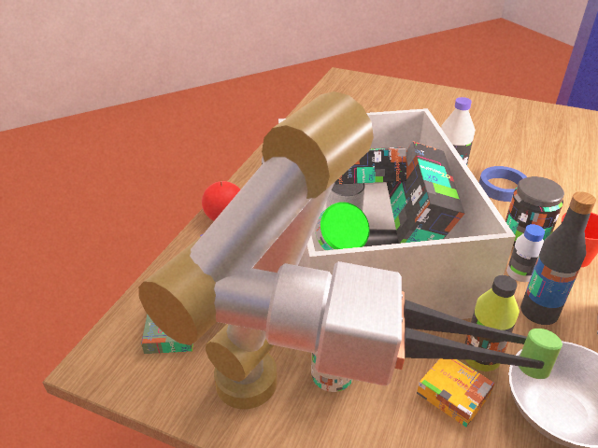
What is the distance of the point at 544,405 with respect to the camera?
770 millimetres

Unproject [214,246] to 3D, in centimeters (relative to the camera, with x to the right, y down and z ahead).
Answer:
(-7.1, 1.9, 46.2)

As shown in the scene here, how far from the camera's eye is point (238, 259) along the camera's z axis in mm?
464

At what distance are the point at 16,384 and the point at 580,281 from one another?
1601 millimetres

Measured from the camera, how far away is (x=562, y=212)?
1.118m

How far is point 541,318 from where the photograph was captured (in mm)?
882

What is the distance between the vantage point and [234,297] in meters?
0.459

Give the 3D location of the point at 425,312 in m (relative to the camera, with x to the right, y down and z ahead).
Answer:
(0.110, 0.077, 0.480)

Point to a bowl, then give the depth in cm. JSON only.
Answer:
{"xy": [562, 398], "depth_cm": 77.9}

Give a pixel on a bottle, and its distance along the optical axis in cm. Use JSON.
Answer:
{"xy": [558, 263], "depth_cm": 81.0}

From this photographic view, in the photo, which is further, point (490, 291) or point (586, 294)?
point (586, 294)

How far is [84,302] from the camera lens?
1.970m

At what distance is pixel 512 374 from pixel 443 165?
36.4 cm

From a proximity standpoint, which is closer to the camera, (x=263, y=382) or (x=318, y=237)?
(x=263, y=382)

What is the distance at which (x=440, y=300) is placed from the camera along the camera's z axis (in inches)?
33.92

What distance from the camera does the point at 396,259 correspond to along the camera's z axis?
79.3cm

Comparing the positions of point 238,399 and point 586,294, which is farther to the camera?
point 586,294

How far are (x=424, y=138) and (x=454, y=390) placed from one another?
534 millimetres

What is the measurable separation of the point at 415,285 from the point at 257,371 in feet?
0.876
